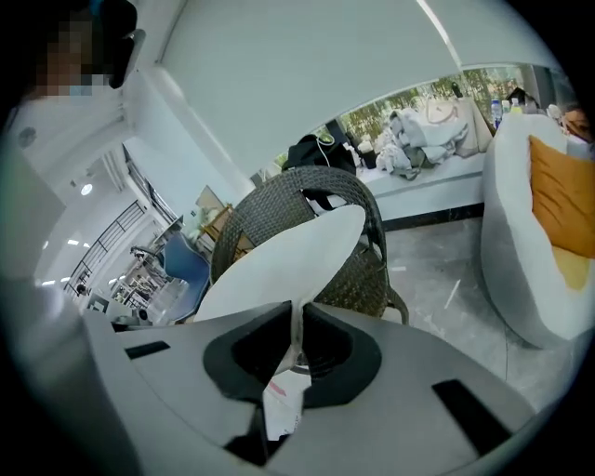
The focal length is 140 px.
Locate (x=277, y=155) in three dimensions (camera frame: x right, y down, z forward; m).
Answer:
(-0.145, -0.620, 0.982)

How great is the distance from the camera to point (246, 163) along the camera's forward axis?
1.136m

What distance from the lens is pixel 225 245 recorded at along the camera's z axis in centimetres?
48.8

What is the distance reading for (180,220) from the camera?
1746 millimetres

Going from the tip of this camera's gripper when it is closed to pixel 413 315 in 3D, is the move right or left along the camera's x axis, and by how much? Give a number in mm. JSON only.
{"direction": "right", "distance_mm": 501}

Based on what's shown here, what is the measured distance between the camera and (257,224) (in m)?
0.541

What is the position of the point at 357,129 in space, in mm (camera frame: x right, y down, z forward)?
(479, -836, 886)

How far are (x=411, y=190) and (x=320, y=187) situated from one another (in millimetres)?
552

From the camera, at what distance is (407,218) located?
2.328 feet

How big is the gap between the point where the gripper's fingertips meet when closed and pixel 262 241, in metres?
0.465

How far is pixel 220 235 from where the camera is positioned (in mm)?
490

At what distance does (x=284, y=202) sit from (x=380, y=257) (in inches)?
14.85

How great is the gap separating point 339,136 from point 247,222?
765 millimetres

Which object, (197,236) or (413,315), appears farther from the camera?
(197,236)

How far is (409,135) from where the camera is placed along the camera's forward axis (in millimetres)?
418

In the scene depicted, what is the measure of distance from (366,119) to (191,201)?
2.259 m

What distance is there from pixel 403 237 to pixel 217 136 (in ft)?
5.531

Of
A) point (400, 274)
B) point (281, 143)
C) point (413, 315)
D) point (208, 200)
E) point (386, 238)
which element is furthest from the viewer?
point (208, 200)

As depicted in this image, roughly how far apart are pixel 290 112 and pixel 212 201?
1.261 m

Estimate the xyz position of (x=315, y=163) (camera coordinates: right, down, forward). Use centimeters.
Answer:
(8.8, -33.5, 59.3)

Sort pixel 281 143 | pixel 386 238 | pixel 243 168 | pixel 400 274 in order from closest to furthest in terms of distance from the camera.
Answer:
1. pixel 400 274
2. pixel 386 238
3. pixel 281 143
4. pixel 243 168

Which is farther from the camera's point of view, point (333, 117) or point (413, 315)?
point (333, 117)

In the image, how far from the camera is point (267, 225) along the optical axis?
54.6 cm

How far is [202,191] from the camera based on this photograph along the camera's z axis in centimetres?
141.4

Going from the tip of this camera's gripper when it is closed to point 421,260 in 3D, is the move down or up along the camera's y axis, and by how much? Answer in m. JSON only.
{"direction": "down", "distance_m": 0.075}

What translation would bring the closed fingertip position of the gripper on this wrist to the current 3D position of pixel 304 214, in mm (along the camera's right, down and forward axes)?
(38, -137, 422)

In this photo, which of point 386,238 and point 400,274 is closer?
point 400,274
